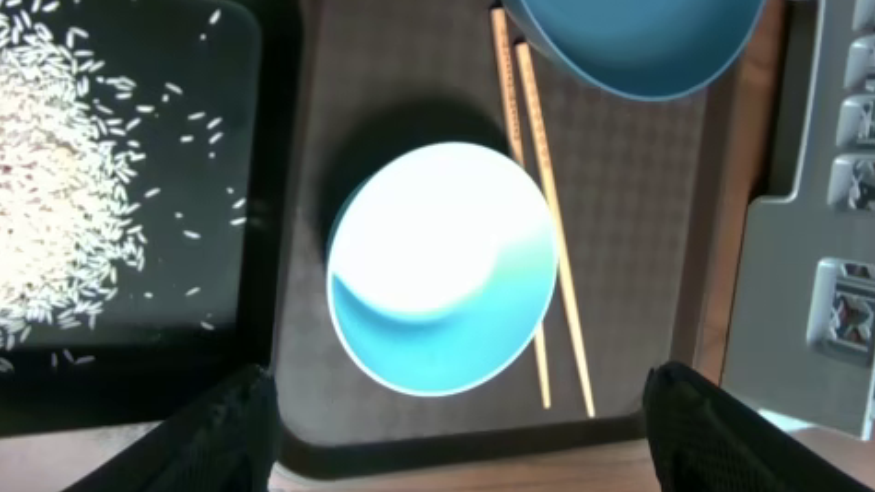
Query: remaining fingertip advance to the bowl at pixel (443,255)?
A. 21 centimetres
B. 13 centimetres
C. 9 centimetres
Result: A
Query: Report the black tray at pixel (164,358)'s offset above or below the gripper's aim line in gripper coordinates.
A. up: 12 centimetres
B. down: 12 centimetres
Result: B
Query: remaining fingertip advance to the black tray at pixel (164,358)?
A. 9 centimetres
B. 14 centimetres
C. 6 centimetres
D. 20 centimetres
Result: B
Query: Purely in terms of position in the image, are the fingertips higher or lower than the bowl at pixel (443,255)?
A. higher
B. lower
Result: B
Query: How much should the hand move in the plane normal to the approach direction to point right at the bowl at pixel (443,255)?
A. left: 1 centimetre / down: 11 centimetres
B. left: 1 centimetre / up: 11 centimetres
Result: A
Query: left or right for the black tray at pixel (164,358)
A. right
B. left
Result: B
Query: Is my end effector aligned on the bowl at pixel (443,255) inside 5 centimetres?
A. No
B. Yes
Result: A
